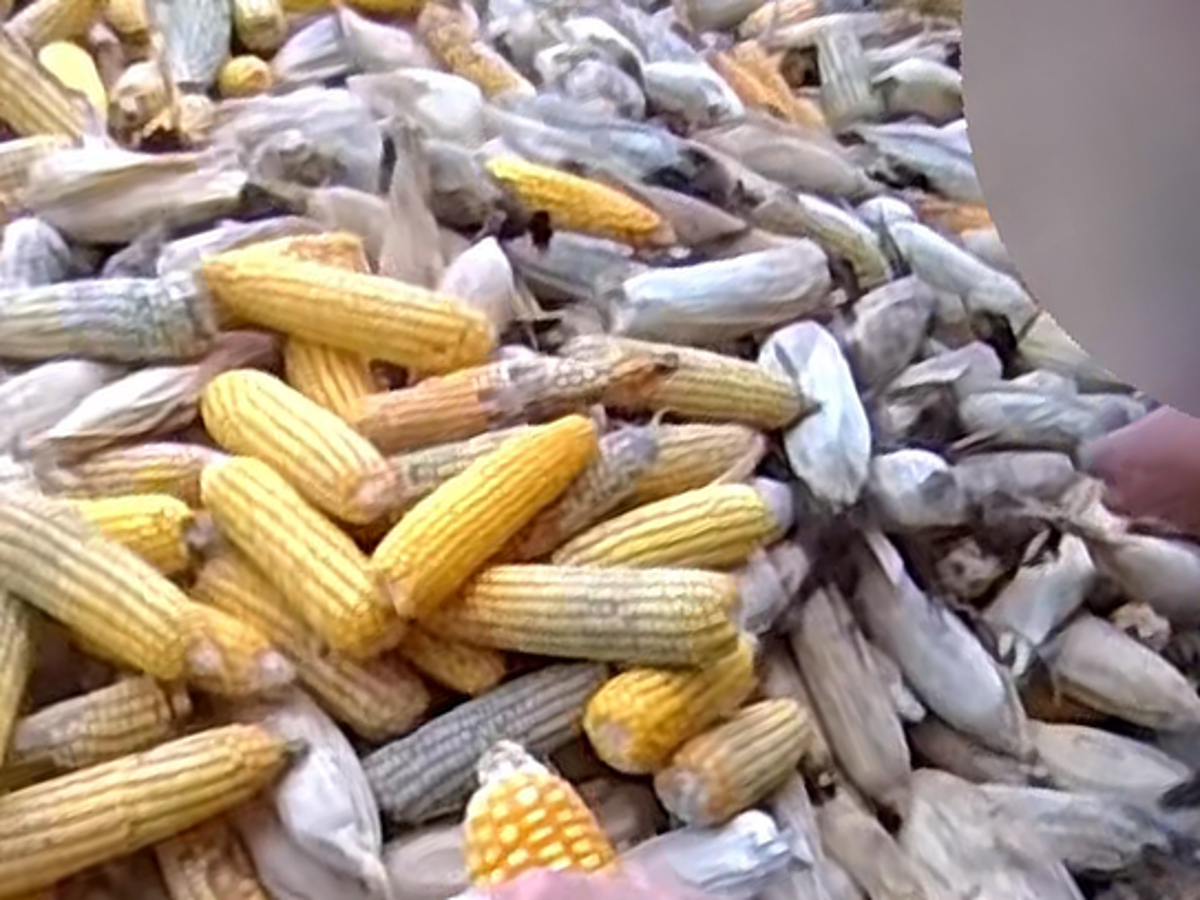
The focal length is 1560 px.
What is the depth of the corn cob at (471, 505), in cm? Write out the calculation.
Endpoints: (388, 600), (587, 416)
Physical size ~ 15.7 cm
Size in the image = sqrt((587 - 388)**2 + (600 - 416)**2) = 271 px
Depth = focal length * physical size / size in the image = 1560 * 15.7 / 271 = 90.4 cm
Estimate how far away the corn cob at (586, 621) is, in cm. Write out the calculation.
Endpoints: (430, 617), (739, 627)
Physical size ~ 17.5 cm
Size in the image = sqrt((739 - 430)**2 + (627 - 617)**2) = 309 px
Depth = focal length * physical size / size in the image = 1560 * 17.5 / 309 = 88.3 cm
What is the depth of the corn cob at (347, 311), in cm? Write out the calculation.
Endpoints: (199, 270), (493, 348)
Physical size ~ 20.1 cm
Size in the image = sqrt((493 - 199)**2 + (348 - 270)**2) = 304 px
Depth = focal length * physical size / size in the image = 1560 * 20.1 / 304 = 103.1 cm
